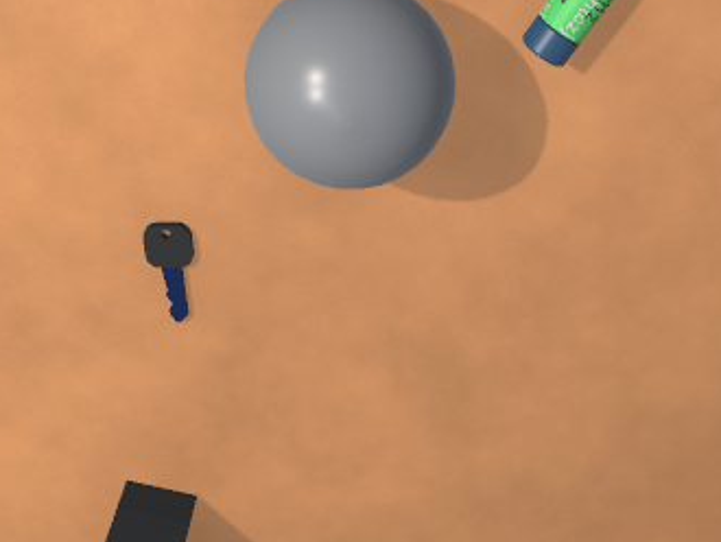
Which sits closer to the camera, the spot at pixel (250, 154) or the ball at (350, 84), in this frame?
ball at (350, 84)
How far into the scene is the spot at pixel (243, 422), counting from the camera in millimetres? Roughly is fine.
462
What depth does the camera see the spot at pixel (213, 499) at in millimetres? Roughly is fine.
484
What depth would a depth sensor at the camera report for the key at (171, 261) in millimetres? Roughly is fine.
419
